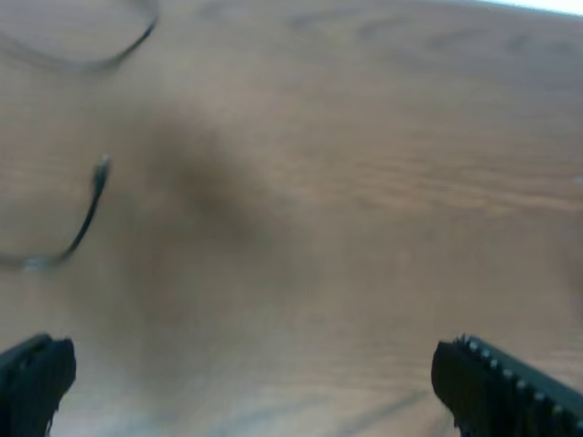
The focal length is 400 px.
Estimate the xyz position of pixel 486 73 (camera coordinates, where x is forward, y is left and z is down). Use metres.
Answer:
(0.560, -0.263, -0.197)

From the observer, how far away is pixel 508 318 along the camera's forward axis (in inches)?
16.67

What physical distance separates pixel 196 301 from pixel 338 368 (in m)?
0.137

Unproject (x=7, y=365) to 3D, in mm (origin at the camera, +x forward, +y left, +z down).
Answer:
(73, 56, 29)

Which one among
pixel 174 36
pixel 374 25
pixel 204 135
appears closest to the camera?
pixel 204 135

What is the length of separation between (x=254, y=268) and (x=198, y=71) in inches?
8.98

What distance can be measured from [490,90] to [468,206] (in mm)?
191

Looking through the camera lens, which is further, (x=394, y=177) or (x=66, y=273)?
(x=394, y=177)

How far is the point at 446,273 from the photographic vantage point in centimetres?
42.2

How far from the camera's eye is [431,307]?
1.322 ft

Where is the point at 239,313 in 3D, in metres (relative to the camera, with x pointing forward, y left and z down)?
(0.348, 0.046, 0.083)

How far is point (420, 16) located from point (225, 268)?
45.6cm

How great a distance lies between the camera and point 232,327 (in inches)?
13.45

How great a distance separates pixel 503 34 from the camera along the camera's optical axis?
603 millimetres

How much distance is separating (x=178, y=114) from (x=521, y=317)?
0.410 meters

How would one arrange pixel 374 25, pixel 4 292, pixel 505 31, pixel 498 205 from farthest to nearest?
pixel 505 31 → pixel 374 25 → pixel 498 205 → pixel 4 292

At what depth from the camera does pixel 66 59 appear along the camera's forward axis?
0.392 m

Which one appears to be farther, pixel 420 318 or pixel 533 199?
pixel 533 199

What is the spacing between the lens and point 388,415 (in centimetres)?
35.3

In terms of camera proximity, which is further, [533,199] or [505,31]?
[505,31]

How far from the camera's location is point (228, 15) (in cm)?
47.5

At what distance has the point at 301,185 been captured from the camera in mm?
413

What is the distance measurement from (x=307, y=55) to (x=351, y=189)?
0.180m
